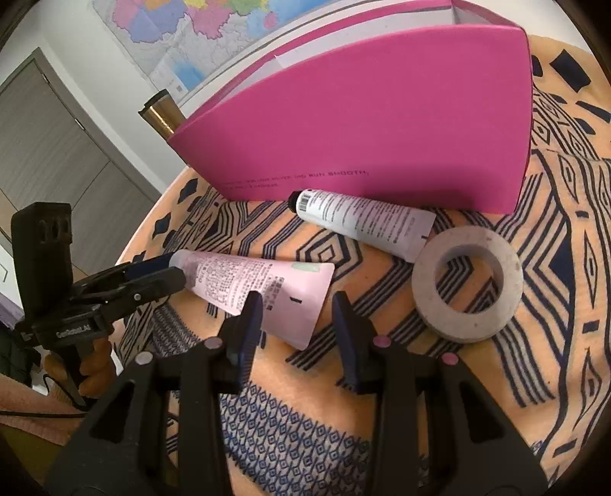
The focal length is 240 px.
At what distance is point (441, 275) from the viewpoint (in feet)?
0.338

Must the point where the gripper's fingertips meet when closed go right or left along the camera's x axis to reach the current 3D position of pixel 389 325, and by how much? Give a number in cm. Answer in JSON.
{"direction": "right", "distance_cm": 4.5}

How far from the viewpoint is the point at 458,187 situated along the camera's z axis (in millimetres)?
105

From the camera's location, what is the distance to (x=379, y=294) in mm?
117

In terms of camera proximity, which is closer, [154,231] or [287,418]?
[287,418]

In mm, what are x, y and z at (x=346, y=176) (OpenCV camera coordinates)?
(32, -41, 144)

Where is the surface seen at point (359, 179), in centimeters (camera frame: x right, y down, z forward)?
(4.0, -3.8, 14.2)

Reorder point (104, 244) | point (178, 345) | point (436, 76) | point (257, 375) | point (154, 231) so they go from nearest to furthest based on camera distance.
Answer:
point (436, 76), point (257, 375), point (178, 345), point (154, 231), point (104, 244)

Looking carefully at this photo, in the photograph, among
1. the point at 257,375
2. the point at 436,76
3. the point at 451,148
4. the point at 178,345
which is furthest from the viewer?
the point at 178,345

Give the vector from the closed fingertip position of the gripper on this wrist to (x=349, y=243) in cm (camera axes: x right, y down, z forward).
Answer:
(3.3, -3.4, 1.8)

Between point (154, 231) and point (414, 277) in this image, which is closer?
point (414, 277)

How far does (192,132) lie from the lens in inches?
6.76

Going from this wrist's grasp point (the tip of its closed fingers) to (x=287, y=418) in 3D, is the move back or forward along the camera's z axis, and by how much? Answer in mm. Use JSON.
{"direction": "back", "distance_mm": 33}

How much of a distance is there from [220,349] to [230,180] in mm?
183

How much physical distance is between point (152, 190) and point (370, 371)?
1529 mm

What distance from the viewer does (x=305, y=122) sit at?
0.118 meters

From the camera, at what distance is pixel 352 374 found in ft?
0.229

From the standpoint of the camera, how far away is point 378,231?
0.128 meters

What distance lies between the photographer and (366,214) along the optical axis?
135 mm

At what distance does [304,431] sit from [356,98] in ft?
0.530

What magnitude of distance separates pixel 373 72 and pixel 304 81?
34 millimetres

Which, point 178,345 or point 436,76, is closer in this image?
point 436,76

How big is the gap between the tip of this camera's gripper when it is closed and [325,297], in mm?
16

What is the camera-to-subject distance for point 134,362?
0.058m

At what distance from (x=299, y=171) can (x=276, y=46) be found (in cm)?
34.9

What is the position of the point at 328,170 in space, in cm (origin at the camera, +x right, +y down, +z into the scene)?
(2.1, -4.5, 14.8)

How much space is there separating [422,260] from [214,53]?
56.1 cm
